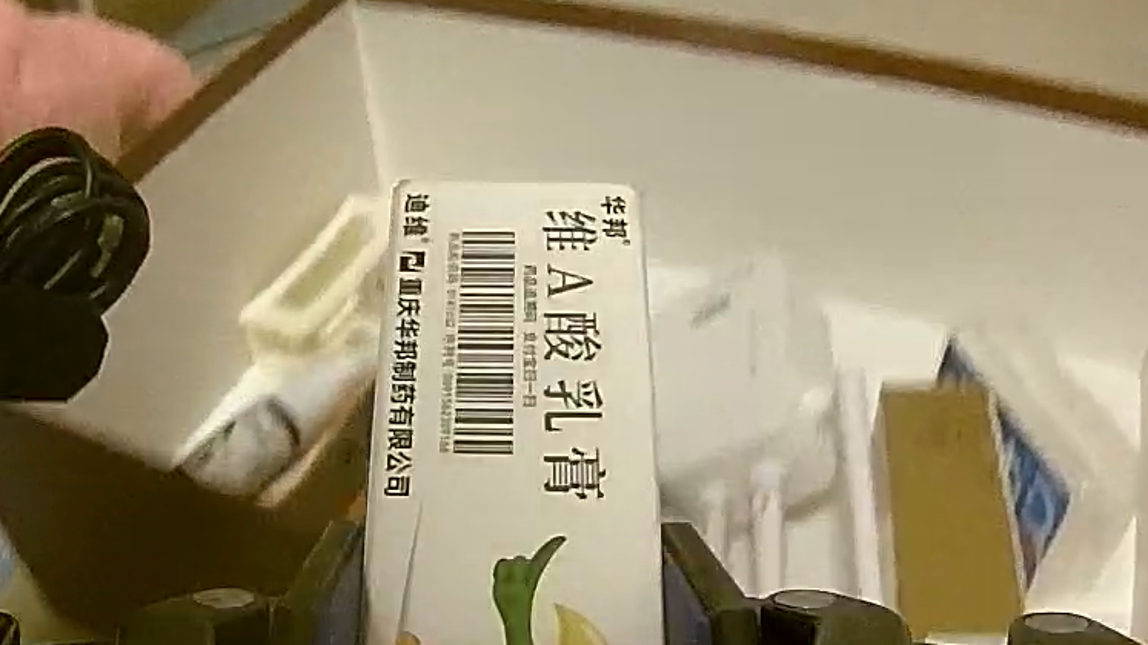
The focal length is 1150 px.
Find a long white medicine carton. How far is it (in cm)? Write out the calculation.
Position in the image: (523, 443)
Opposite edges: (368, 523), (660, 527)
Size in the image = √((660 - 368)² + (527 - 523)²) = 292 px
Real size ≈ 3.4 cm
Depth = focal length · real size / size in the image = 1150 · 3.4 / 292 = 13.4 cm
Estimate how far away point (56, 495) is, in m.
0.28
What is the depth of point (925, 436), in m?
0.32
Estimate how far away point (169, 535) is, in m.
0.27
